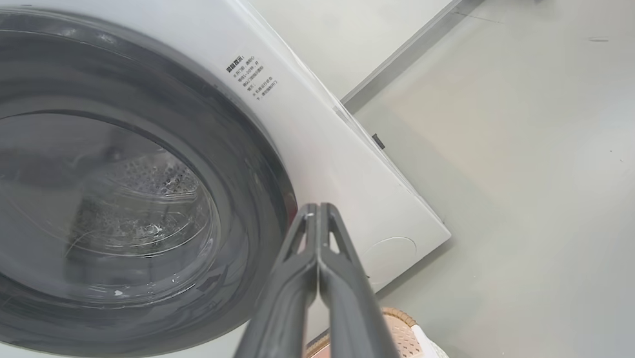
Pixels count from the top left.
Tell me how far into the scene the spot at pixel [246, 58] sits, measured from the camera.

Maybe 35.0 centimetres.

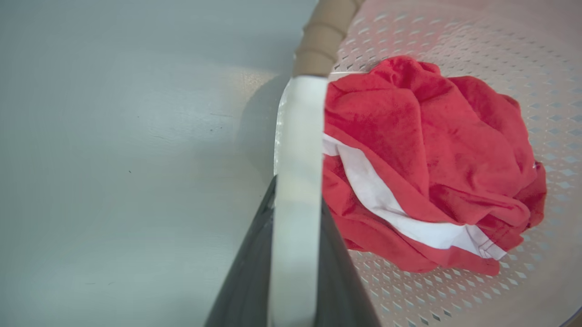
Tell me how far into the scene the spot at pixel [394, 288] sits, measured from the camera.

Maybe 20.0 centimetres.

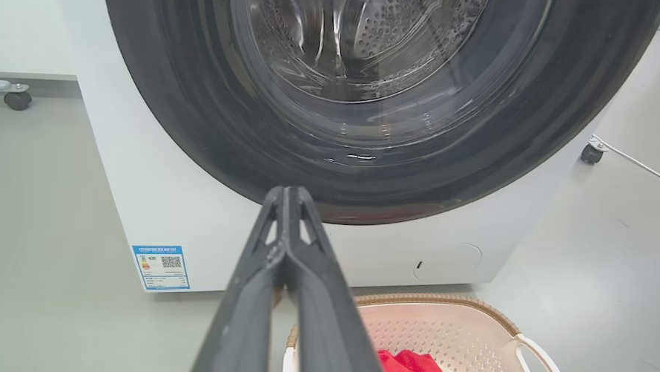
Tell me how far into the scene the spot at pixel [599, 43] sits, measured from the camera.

Maybe 37.5 centimetres.

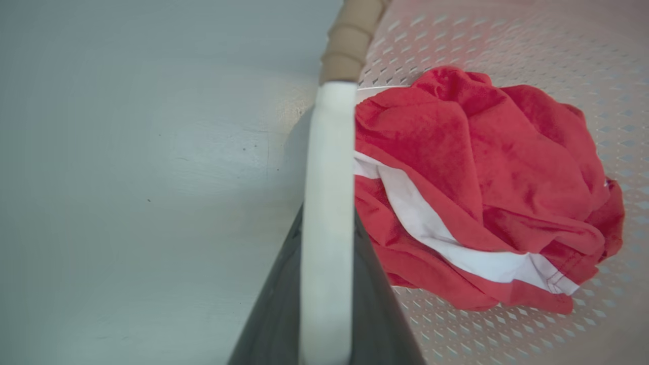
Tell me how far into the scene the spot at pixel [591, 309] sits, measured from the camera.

Maybe 18.6 centimetres.

